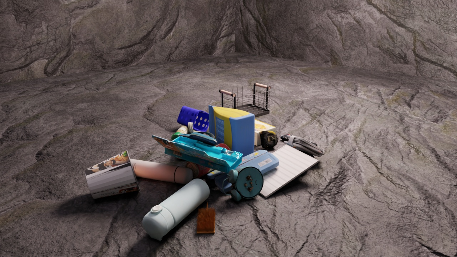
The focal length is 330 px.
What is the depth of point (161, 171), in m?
0.981
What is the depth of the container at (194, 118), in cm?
139.3
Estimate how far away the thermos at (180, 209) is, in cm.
81.4
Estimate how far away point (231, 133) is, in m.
1.135
